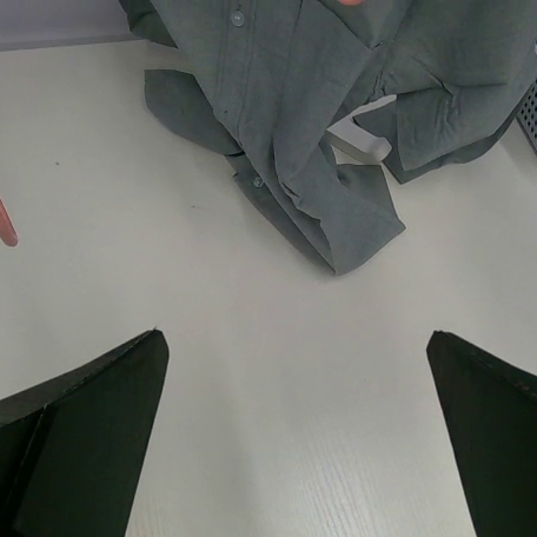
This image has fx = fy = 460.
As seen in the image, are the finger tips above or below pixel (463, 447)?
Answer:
above
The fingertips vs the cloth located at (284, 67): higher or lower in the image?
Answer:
lower
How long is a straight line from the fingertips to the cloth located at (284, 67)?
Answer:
0.313 m
